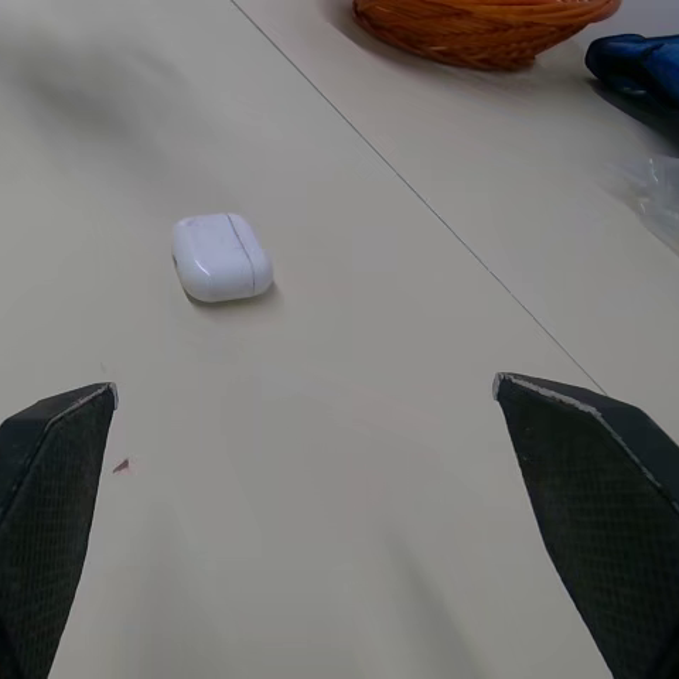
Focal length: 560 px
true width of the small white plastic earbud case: 0.040 meters
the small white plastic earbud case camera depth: 0.243 meters
